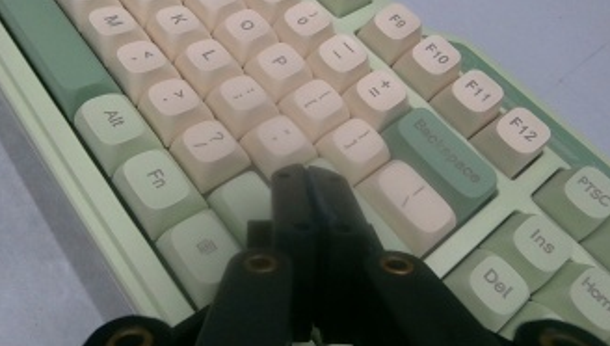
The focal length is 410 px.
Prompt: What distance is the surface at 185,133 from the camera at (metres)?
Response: approx. 0.112m

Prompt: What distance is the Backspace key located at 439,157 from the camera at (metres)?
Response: approx. 0.125m

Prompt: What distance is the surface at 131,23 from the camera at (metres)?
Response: approx. 0.131m

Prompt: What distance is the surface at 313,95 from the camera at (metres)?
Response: approx. 0.131m

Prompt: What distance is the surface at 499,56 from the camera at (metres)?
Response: approx. 0.222m

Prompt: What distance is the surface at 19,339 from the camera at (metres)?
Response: approx. 0.101m

